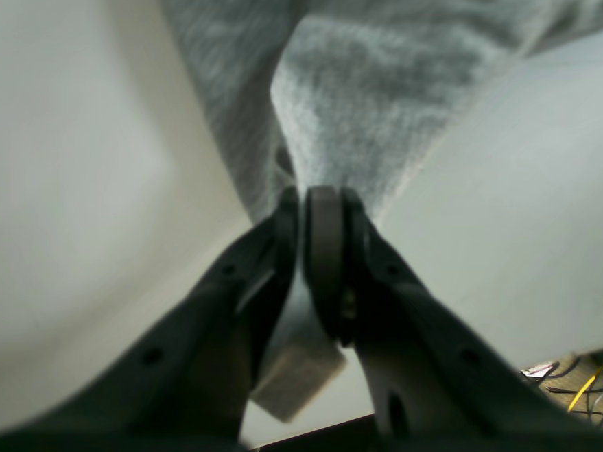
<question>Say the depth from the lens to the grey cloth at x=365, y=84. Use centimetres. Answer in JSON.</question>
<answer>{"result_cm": 14.7}</answer>
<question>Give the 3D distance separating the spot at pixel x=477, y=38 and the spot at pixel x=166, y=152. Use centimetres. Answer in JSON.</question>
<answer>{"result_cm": 14.4}</answer>
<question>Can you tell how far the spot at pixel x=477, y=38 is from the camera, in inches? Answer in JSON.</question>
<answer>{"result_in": 5.5}</answer>
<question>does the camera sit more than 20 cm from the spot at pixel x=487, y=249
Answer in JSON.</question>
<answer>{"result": false}</answer>
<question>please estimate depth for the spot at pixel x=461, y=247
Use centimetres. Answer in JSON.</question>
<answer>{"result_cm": 16.5}</answer>
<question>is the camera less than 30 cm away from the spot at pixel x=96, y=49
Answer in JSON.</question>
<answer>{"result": true}</answer>
